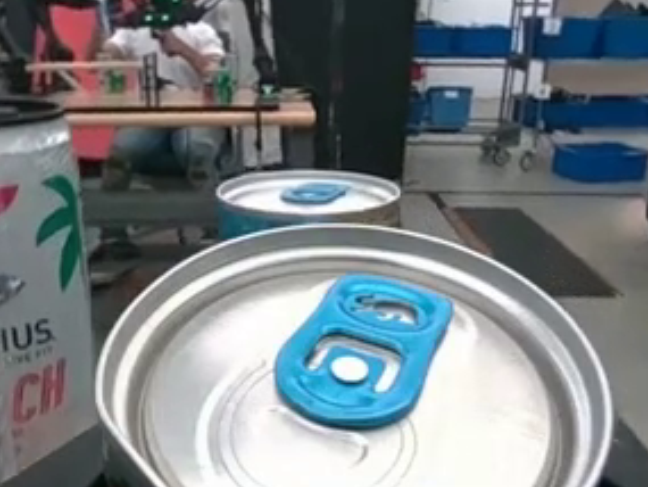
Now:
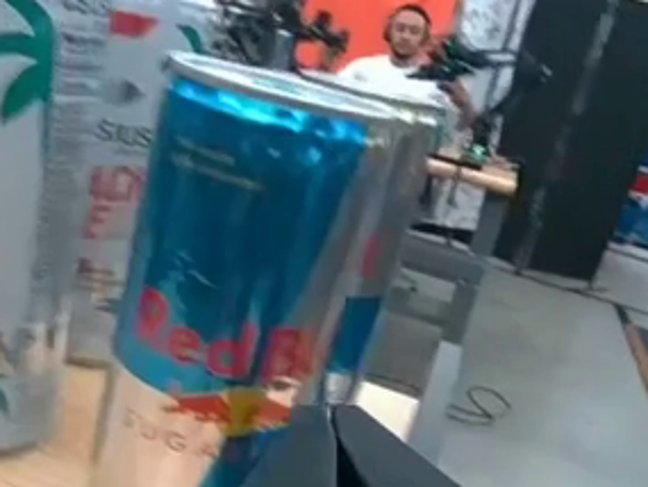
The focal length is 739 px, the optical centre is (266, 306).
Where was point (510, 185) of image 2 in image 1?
[309, 116]
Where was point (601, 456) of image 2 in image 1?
hidden
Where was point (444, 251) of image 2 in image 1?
hidden
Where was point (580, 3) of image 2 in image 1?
out of view
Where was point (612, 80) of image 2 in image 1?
out of view
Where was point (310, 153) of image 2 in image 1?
hidden
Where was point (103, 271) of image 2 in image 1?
out of view
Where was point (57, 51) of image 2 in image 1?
out of view
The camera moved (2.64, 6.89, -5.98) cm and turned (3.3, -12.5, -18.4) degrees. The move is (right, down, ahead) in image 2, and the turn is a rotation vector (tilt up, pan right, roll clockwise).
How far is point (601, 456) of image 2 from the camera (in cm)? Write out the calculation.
Match in image 1: hidden, so can't triangulate
Estimated depth ≈ 254.2 cm
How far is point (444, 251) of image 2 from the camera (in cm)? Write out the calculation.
Match in image 1: hidden, so can't triangulate
Estimated depth ≈ 269.6 cm
